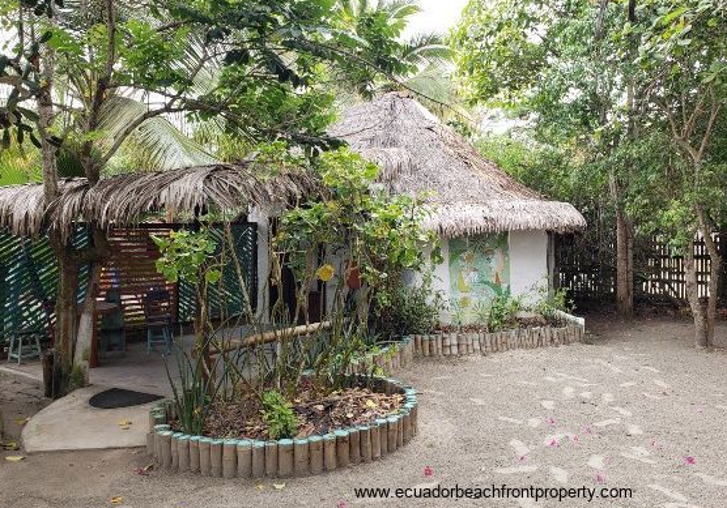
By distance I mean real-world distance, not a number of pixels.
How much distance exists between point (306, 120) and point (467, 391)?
304 cm

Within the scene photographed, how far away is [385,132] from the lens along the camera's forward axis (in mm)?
9891

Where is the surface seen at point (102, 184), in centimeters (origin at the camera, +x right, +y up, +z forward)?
(-237, 63, 574)

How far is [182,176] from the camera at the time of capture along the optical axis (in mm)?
5411

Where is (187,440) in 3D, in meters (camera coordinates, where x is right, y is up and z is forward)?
(-1.14, -1.21, 4.11)

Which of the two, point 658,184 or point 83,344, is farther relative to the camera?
point 658,184

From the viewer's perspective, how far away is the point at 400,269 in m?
7.81

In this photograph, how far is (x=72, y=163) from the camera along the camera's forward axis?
866 cm

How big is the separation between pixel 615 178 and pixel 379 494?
7.58 meters

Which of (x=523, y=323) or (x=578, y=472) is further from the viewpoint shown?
(x=523, y=323)

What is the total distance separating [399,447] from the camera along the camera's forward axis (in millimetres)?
4502

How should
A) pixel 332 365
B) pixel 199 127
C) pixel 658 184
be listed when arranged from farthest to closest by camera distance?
pixel 199 127 → pixel 658 184 → pixel 332 365

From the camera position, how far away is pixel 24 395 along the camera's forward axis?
6.34 meters

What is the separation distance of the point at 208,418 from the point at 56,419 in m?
1.54

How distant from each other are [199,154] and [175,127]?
25.9 inches

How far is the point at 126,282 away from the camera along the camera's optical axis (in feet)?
27.7

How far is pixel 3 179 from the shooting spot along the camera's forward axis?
942 cm

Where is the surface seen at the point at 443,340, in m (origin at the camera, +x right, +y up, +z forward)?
(0.98, -1.05, 7.76)

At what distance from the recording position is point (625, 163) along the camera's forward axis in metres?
8.64

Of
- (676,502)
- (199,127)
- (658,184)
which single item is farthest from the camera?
(199,127)

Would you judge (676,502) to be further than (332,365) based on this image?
No

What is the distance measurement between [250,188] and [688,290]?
19.7ft

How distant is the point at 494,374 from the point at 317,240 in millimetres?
3094
